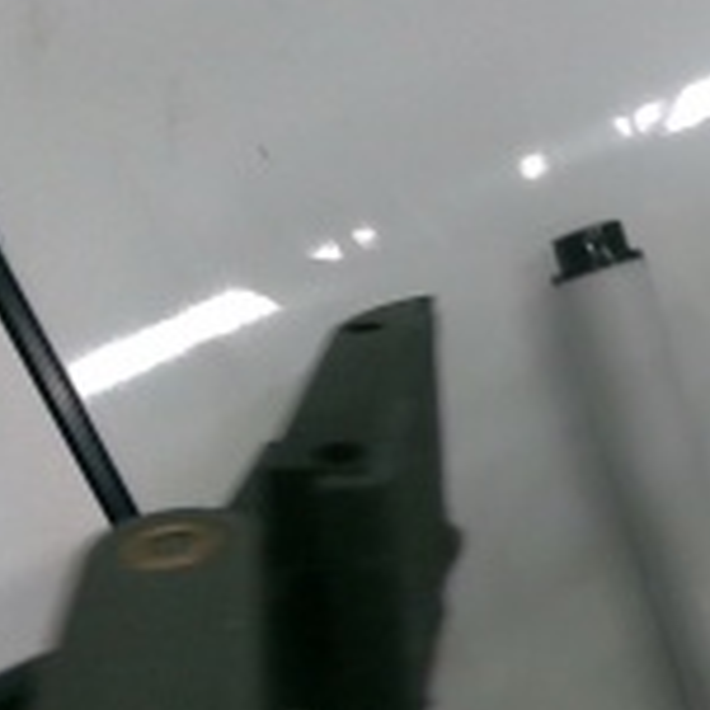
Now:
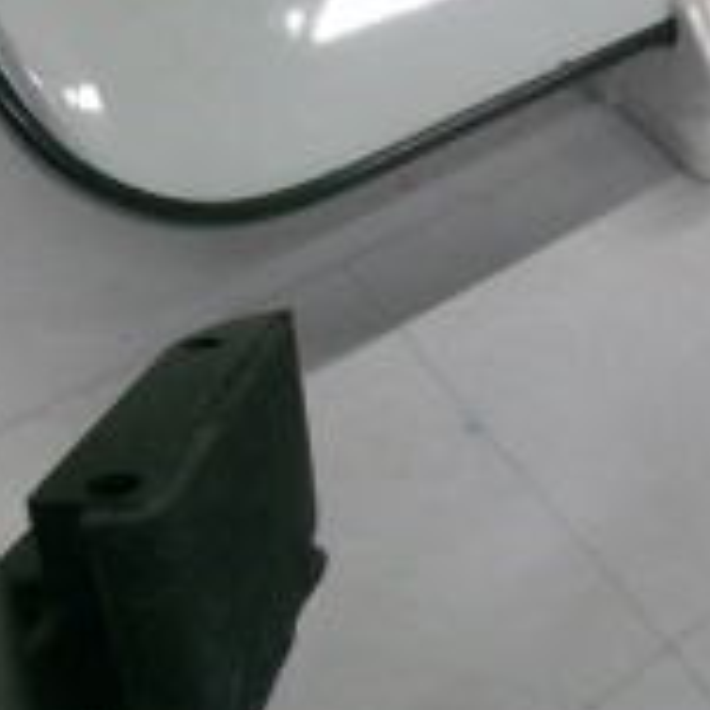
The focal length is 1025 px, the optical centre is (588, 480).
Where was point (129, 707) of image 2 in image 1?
on the gripper
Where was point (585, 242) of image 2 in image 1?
out of view
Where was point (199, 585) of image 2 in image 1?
on the gripper
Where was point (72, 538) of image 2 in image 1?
on the gripper
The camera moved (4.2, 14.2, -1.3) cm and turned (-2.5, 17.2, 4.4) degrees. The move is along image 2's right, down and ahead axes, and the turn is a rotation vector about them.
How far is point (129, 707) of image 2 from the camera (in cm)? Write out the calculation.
Match in image 1: it moves with the camera, so can't triangulate
Depth ≈ 7.8 cm
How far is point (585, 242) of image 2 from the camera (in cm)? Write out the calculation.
Match in image 1: out of view, so can't triangulate
Depth ≈ 19.9 cm
